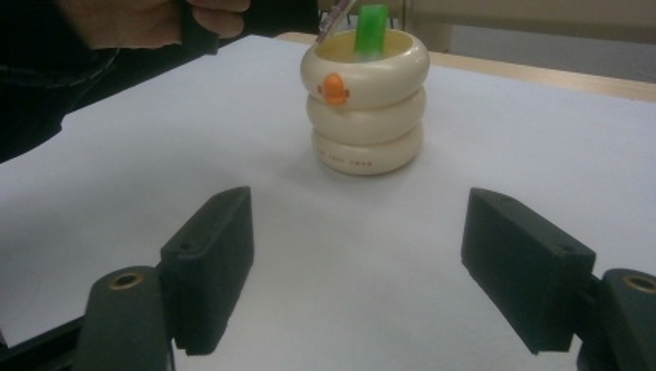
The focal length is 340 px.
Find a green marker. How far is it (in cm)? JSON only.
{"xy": [372, 17], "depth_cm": 27.2}
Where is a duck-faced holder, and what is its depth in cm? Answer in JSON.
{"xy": [367, 96], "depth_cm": 24.0}
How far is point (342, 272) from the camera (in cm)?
22.5
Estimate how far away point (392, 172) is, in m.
0.297
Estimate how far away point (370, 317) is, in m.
0.199
